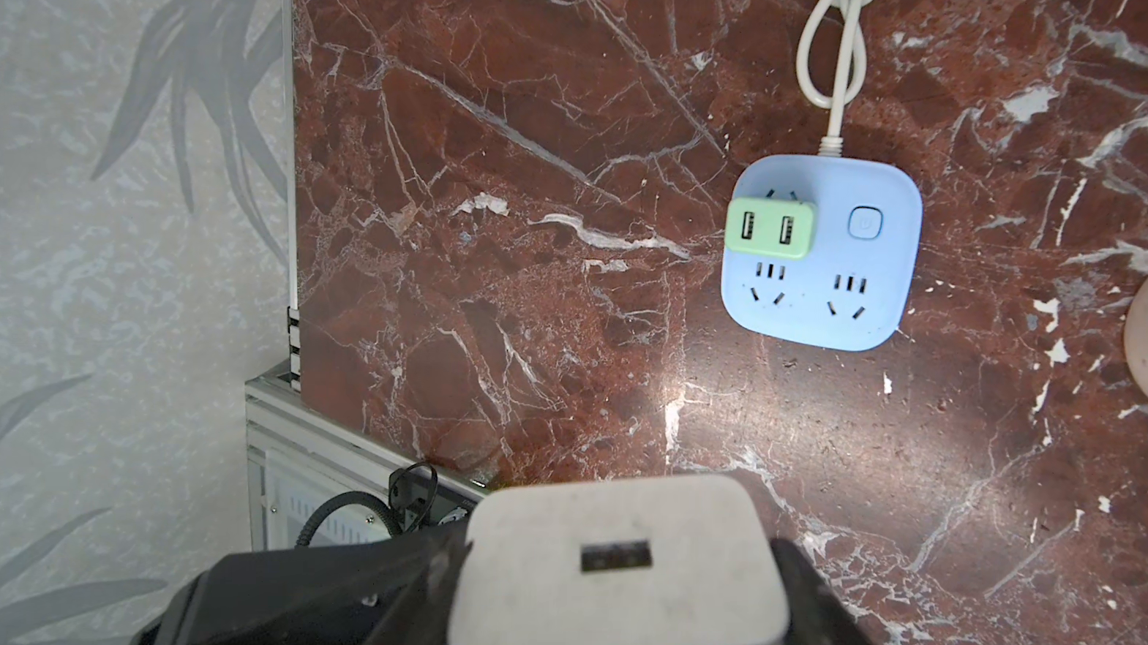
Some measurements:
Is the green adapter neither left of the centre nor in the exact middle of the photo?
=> yes
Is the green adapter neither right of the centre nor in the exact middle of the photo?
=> no
